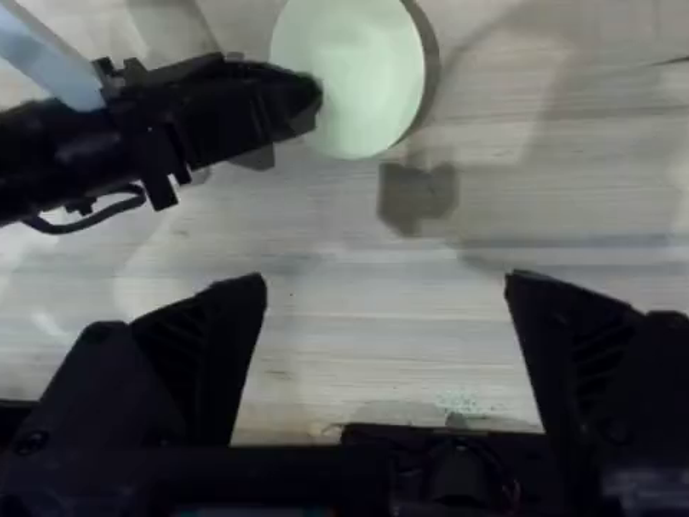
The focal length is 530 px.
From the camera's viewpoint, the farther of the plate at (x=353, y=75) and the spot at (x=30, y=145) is the plate at (x=353, y=75).
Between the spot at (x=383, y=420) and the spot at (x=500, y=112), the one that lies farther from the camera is the spot at (x=383, y=420).
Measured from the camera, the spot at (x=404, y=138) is 36.4 cm away.
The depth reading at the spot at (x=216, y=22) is 37.2 cm.
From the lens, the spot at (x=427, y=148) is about 36.3 cm away.
